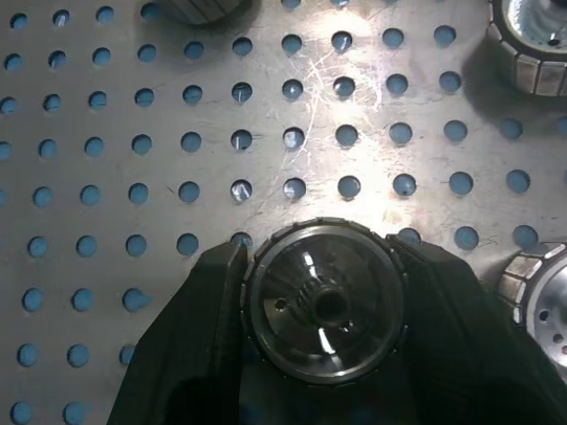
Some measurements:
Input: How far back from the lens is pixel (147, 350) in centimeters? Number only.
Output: 6.7
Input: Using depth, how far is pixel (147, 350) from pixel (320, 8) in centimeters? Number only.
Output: 11.0
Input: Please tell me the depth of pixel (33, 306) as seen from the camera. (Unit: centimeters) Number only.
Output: 11.6
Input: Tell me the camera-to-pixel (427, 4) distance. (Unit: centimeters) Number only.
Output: 12.3
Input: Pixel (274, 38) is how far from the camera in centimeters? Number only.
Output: 12.6
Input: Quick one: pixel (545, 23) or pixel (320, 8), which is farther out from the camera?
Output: pixel (320, 8)
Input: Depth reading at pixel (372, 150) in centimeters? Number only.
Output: 11.6
